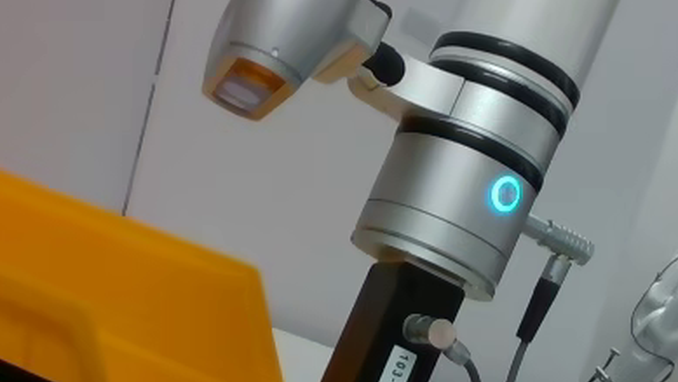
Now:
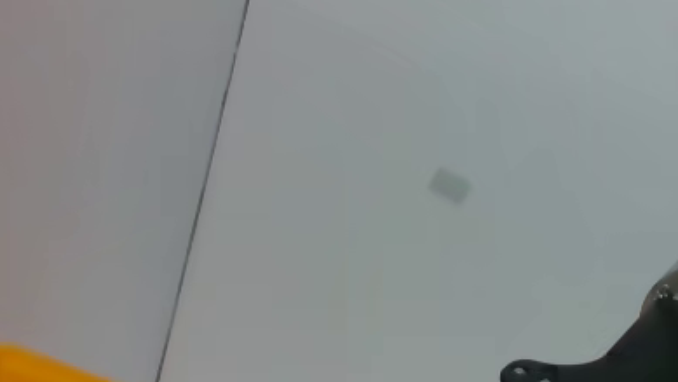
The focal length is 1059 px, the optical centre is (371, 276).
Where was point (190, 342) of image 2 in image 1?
[156, 180]
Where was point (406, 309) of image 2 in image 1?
[372, 152]
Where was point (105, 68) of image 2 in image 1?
out of view
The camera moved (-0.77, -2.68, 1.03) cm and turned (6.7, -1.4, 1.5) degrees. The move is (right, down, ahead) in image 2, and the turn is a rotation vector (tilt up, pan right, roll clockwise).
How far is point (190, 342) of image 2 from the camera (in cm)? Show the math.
Match in image 1: (156, 180)
Lens distortion: small
With the camera's turn undone = (156, 180) rotated by (-6.7, 1.4, -1.5) degrees = (183, 310)
Parallax in y = 310 − 342 = -32 px
Pixels from centre = 310 − 276 = 34 px
Depth = (focal length × move down − pixels from centre × move ahead) ÷ parallax = (1059 × (-2.68) − 34 × 1.03) ÷ (-32) = (-2838.12 − 35.02) ÷ (-32) = -2873.14 ÷ (-32) = 89.8 cm
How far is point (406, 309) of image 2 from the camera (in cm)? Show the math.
Match in image 1: (372, 152)
Lens distortion: small
With the camera's turn undone = (372, 152) rotated by (-6.7, 1.4, -1.5) degrees = (396, 276)
Parallax in y = 276 − 309 = -33 px
Pixels from centre = 276 − 276 = 0 px
Depth = (focal length × move down − pixels from centre × move ahead) ÷ parallax = (1059 × (-2.68) − 0 × 1.03) ÷ (-33) = (-2838.12 − 0) ÷ (-33) = -2838.12 ÷ (-33) = 86.0 cm
